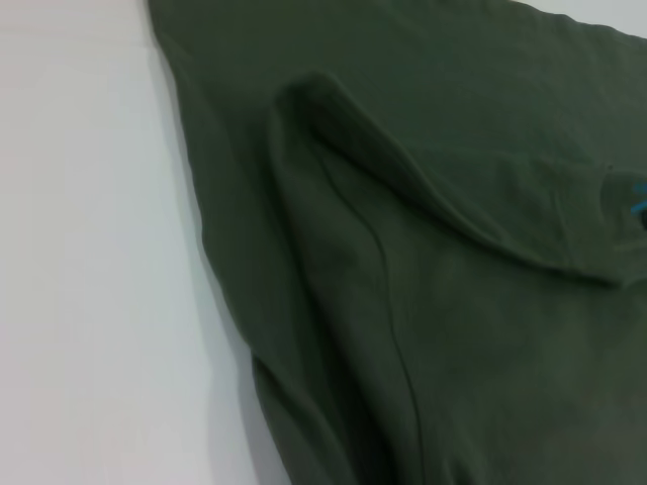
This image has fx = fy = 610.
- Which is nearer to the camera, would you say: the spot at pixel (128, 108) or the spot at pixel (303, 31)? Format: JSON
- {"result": "spot at pixel (128, 108)"}
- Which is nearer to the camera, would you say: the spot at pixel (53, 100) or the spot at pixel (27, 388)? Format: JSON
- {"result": "spot at pixel (27, 388)"}
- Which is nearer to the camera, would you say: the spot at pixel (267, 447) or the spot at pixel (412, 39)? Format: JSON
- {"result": "spot at pixel (267, 447)"}
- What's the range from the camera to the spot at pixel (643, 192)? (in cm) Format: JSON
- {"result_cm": 40}
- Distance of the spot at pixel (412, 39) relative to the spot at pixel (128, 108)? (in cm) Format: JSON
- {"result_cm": 21}
